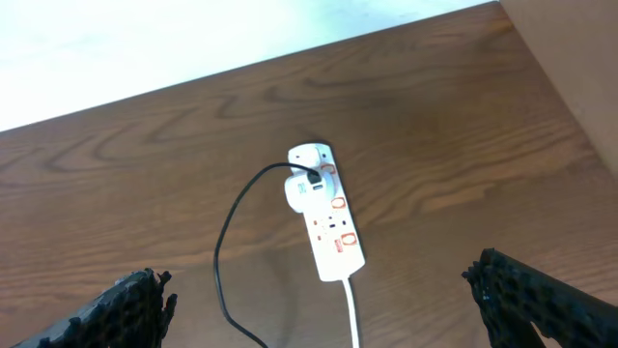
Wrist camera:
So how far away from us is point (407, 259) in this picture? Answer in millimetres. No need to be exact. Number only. 447
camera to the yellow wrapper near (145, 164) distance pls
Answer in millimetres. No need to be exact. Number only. Yellow wrapper not visible.
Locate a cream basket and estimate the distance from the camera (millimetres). Not in view.
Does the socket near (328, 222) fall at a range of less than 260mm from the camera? No.
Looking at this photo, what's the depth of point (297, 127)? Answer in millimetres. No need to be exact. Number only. 546
